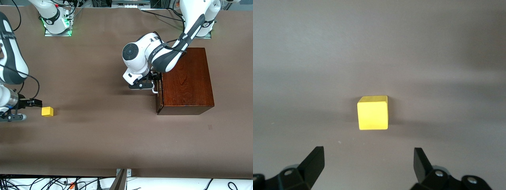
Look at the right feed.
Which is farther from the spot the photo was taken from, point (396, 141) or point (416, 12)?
Point (396, 141).
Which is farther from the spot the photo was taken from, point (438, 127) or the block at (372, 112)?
Point (438, 127).
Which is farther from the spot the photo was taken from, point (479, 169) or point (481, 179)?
Point (479, 169).
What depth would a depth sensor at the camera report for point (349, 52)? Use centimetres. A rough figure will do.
28 cm from the camera.
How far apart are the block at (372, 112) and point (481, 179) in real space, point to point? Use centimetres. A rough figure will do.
approx 18 cm
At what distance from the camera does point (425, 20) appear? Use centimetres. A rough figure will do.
26 cm.
